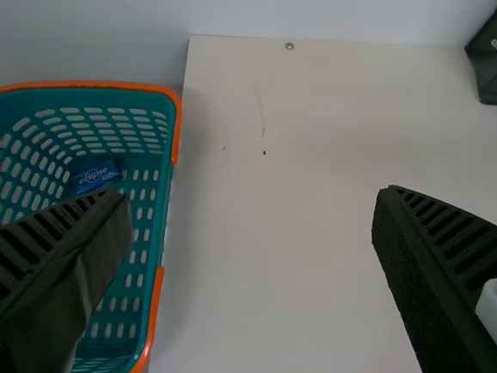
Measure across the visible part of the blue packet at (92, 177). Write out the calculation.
Physical size ≈ 7.6 cm
Edge pixels: (73, 184), (116, 169)
Size in pixels = √((116 − 73)² + (184 − 169)²) = 46 px
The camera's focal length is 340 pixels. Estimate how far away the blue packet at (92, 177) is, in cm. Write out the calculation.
Distance from the camera = focal length × physical size ÷ size in pixels = 340 × 7.6 ÷ 46 = 56.2 cm
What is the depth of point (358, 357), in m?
0.385
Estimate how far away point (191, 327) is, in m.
0.386
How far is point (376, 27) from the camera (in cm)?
58.8
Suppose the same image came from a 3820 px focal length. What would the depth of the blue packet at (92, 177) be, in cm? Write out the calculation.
Distance from the camera = focal length × physical size ÷ size in pixels = 3820 × 7.6 ÷ 46 = 631.1 cm
